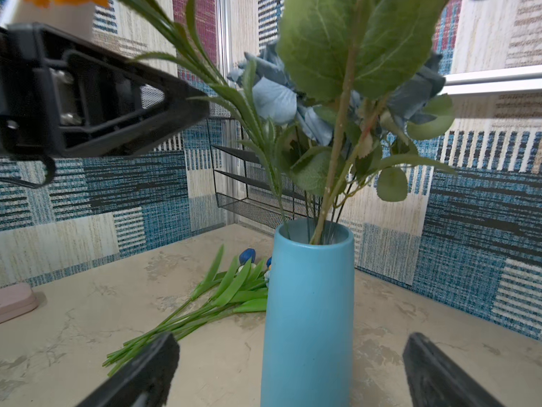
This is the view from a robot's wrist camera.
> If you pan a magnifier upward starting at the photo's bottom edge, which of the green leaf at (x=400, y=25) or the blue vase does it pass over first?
The blue vase.
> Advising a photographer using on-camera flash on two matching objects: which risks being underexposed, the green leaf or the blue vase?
The blue vase.
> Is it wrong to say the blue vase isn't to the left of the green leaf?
Yes.
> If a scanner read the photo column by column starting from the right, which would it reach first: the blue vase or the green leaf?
The green leaf.
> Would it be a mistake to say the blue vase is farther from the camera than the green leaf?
No.
